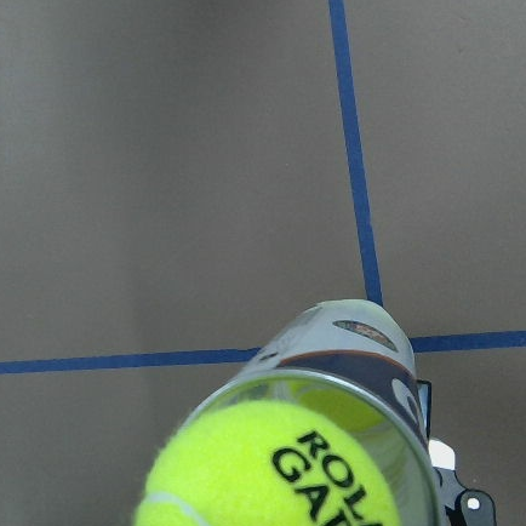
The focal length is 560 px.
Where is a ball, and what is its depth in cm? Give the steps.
Pixel: (259, 475)
Edges: (148, 475), (382, 475)
Size in pixels = 382 - 148 = 234 px
Real size ≈ 4.6 cm
Depth = focal length × real size / size in pixels = 560 × 4.6 / 234 = 11.0 cm
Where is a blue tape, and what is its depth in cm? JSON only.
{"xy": [337, 15], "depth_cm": 38.8}
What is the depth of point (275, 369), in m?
0.152
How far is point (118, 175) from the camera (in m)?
0.446
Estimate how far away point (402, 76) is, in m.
0.373
